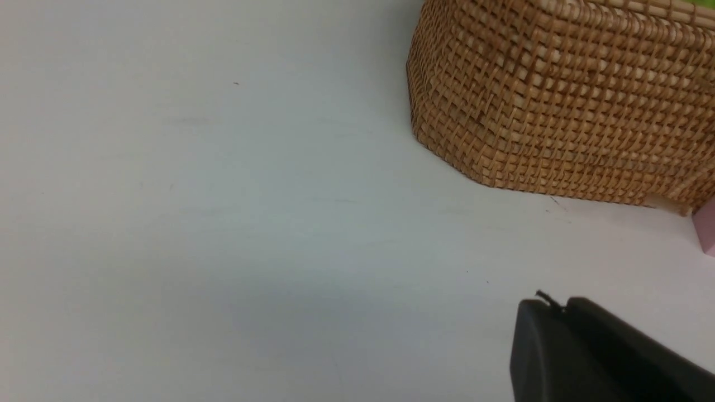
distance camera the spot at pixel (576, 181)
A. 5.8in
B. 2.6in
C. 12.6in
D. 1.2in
C.
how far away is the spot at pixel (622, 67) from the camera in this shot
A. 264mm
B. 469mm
A.
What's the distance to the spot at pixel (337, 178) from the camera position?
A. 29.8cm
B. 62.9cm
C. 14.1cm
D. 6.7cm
A.
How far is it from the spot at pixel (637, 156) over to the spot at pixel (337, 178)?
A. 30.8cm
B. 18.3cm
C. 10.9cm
B.
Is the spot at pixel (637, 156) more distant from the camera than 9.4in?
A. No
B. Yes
B.
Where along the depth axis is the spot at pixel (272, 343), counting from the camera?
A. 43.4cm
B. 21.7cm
B.
